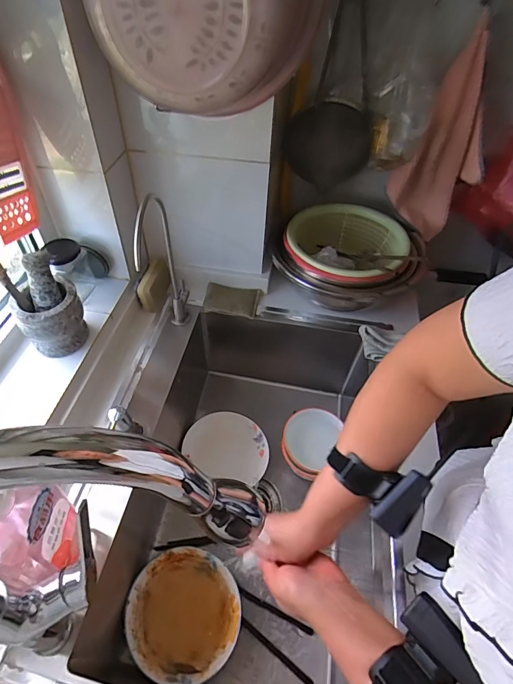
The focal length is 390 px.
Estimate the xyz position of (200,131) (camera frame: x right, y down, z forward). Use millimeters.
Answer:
(-95, -347, 626)

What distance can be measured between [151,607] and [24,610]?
1.047ft

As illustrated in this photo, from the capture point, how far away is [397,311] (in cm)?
82.1

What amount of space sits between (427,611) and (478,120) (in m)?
0.803

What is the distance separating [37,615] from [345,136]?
2.855 ft

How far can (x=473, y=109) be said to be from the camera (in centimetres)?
74.7

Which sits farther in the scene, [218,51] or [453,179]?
[453,179]

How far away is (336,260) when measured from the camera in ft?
2.608

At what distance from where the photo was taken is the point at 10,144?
542mm

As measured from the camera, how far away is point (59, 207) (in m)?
0.687

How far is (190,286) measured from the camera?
2.867 ft

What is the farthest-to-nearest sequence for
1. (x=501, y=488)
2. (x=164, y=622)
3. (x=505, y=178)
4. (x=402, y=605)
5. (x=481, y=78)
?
(x=505, y=178)
(x=481, y=78)
(x=164, y=622)
(x=402, y=605)
(x=501, y=488)

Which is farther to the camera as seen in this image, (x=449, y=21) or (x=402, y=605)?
(x=449, y=21)

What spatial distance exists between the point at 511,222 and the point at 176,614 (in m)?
0.965

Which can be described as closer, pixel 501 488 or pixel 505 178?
pixel 501 488

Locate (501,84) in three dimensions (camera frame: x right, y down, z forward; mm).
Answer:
(433, -462, 729)

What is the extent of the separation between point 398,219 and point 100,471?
2.795 feet

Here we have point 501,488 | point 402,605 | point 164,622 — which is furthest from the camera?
point 164,622

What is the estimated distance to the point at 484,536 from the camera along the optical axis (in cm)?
35.1

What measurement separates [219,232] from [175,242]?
0.099 metres

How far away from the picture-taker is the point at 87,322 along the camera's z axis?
2.310ft

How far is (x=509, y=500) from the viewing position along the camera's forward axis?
28.1 cm

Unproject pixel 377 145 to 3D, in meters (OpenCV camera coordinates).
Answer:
(0.245, -0.407, 0.821)
